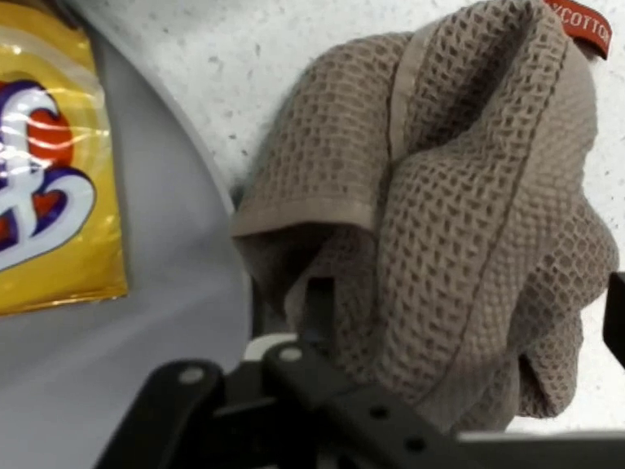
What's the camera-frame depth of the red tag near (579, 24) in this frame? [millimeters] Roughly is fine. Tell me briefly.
The red tag near (579, 24) sits about 206 mm away.
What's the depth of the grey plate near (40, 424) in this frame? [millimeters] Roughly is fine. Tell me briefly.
The grey plate near (40, 424) sits about 224 mm away.
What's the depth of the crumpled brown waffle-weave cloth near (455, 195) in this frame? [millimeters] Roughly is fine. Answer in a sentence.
The crumpled brown waffle-weave cloth near (455, 195) sits about 151 mm away.
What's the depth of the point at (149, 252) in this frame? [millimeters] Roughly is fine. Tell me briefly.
The point at (149, 252) sits about 203 mm away.
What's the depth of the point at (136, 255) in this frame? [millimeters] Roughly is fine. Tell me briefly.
The point at (136, 255) sits about 203 mm away.
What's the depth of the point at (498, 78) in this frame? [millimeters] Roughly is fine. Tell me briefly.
The point at (498, 78) sits about 194 mm away.
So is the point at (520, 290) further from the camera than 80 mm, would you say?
yes
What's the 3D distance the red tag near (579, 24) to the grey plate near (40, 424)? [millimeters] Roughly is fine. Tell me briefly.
Just about 241 mm.
